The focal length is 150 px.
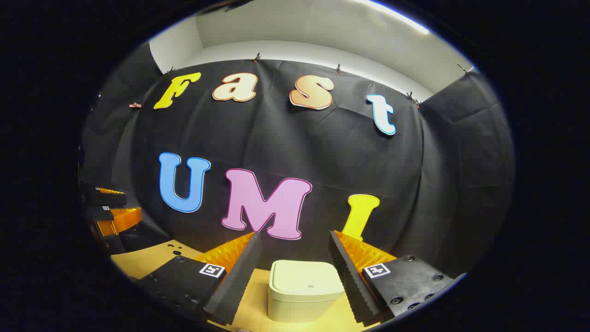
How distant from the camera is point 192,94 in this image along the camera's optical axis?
1.652ft

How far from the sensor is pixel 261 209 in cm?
55.5

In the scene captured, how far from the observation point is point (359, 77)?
61.4 cm

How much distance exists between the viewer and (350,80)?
610 mm

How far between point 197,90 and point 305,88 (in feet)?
1.774

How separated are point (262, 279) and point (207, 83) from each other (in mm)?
1144

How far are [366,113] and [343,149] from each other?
0.843 feet

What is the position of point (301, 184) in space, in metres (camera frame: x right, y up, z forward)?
(0.026, -0.058, 0.562)

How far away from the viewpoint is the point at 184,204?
20.70 inches

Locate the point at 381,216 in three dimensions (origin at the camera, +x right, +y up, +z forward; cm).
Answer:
(40.9, -23.9, 58.2)

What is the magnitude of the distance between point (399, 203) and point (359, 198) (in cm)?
26.4

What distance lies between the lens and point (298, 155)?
56.6 centimetres

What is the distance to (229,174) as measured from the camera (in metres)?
0.544

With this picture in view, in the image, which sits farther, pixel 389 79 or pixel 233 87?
pixel 389 79

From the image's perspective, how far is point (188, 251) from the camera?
56.5cm

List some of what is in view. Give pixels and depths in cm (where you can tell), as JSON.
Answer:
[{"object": "black cloth wall", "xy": [322, 157], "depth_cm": 57.0}, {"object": "wooden table", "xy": [138, 260]}, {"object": "pale wall", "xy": [322, 50]}]
